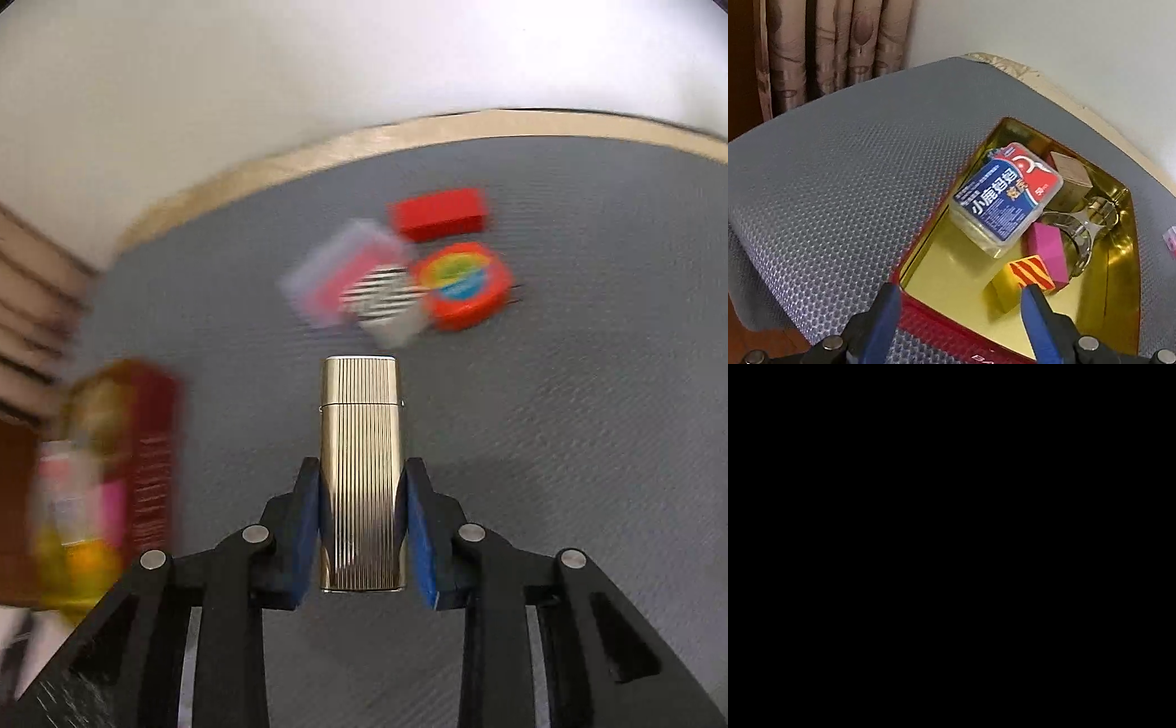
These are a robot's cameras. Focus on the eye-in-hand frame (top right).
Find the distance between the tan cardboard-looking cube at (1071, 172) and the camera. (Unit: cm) Close to 26.2 centimeters.
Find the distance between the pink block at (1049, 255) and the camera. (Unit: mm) Looks like 216 millimeters.
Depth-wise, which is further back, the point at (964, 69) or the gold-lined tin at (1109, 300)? Farther: the point at (964, 69)
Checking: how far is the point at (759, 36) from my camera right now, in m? It's roughly 0.401 meters from the lens.
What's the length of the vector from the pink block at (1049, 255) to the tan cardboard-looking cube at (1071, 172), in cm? It's about 9.3 centimeters.
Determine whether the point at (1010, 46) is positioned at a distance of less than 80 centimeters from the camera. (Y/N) Y
